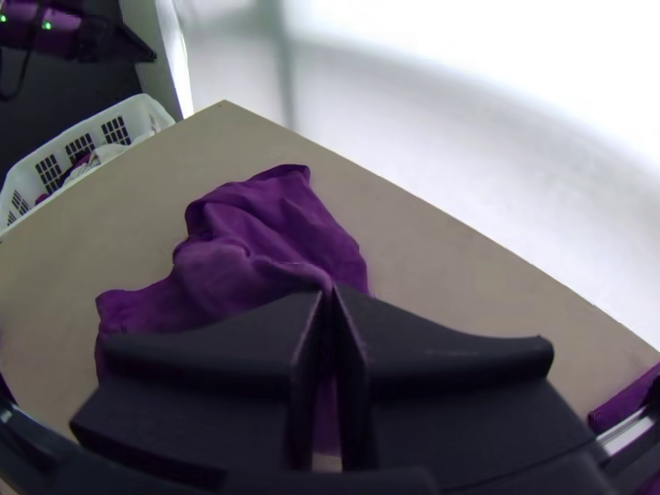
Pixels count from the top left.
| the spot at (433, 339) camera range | 5 centimeters. |
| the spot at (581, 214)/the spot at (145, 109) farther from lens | The spot at (145, 109). |
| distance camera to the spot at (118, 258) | 36 centimeters. |
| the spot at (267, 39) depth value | 53 centimeters. |
